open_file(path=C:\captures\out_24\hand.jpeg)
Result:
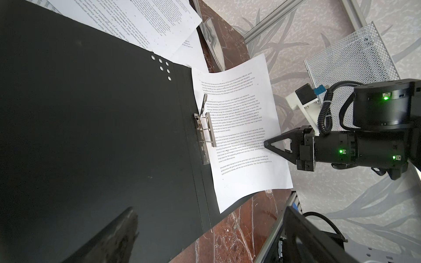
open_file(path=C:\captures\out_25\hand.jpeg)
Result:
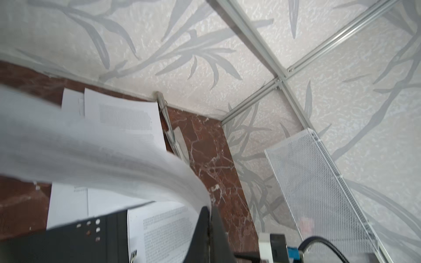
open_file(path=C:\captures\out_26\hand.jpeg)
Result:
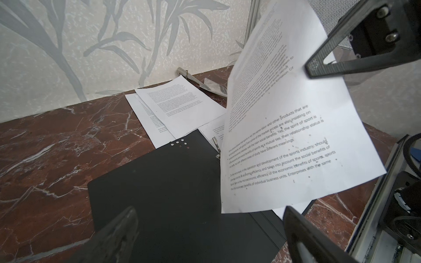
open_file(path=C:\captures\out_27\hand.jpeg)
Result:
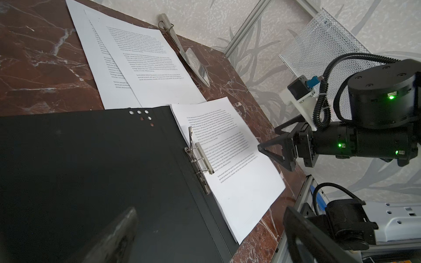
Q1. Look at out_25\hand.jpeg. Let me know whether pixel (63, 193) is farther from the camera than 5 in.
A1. Yes

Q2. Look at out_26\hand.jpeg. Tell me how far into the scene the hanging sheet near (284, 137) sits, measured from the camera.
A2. About 6.7 in

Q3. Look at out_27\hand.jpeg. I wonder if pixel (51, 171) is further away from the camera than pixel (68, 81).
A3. No

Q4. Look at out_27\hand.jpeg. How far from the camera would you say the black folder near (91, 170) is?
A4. About 7.9 in

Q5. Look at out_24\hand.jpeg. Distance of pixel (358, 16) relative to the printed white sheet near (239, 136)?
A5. About 22.9 in

